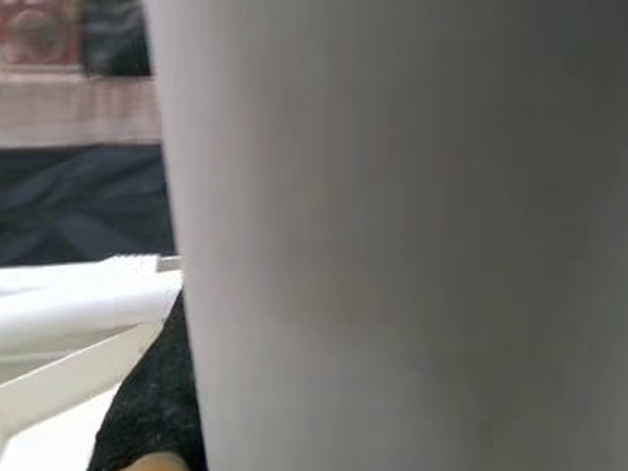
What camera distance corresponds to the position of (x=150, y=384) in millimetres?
73

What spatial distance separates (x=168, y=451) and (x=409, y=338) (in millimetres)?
31

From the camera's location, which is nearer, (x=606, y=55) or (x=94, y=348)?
(x=606, y=55)

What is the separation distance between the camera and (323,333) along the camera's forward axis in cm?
5.9

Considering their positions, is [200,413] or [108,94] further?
[108,94]

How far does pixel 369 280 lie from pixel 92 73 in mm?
1011

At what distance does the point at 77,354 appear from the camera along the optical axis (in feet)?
1.144

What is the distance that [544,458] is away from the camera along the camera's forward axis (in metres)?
0.062

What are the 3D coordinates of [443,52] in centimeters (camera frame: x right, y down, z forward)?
(1.0, -1.5, 4.7)

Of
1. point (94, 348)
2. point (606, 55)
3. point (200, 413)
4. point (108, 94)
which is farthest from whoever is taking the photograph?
point (108, 94)

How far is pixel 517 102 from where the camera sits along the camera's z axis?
47mm

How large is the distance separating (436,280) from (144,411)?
0.038m

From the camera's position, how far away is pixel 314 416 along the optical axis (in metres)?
0.063

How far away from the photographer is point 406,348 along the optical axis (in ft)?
0.191

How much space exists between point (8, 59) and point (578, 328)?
1117mm

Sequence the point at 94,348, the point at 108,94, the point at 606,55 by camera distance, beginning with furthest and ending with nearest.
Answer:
1. the point at 108,94
2. the point at 94,348
3. the point at 606,55

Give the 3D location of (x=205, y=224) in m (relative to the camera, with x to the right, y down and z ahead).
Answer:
(-0.011, -0.001, 0.062)

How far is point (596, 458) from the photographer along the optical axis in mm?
62

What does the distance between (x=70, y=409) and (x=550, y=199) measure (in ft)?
1.139

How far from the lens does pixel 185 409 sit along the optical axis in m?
0.072

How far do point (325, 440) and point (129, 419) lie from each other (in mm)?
23

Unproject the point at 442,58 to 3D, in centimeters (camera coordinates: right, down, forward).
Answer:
(1.0, -1.4, 4.7)

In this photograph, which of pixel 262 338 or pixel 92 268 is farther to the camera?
pixel 92 268
